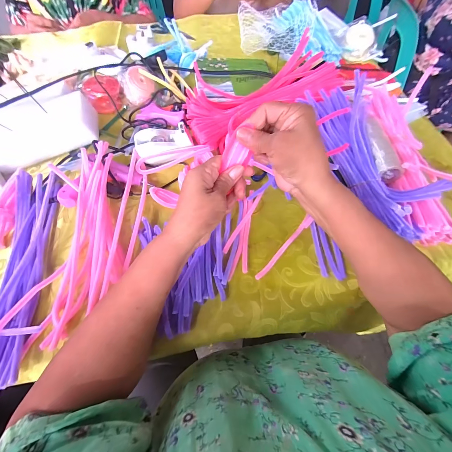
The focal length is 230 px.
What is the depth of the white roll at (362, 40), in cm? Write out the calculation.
Edges: (360, 19), (360, 56)
True size ≈ 8.8 cm
Size in the image = 56 − 19 = 37 px
Depth = focal length × true size ÷ size in the image = 230 × 8.8 ÷ 37 = 54.7 cm
